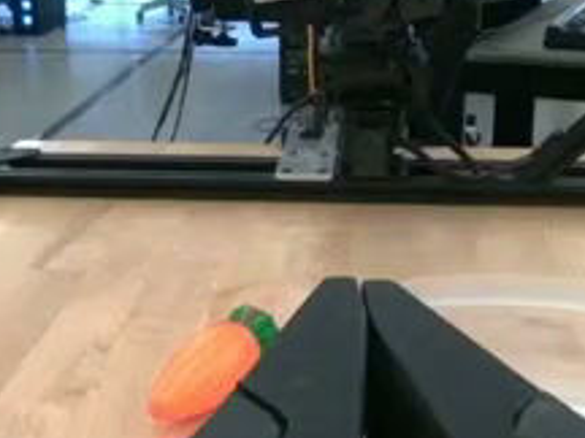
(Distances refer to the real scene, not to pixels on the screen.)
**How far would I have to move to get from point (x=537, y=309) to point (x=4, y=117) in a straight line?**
395.3 cm

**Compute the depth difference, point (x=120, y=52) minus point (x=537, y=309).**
449.9 cm

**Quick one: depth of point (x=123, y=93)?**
434.9 cm

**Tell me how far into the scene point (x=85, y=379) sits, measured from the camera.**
50.2 cm

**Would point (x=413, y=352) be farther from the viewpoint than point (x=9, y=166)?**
no

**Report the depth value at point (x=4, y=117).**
411.2 cm

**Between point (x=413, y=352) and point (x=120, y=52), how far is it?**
510.1 cm

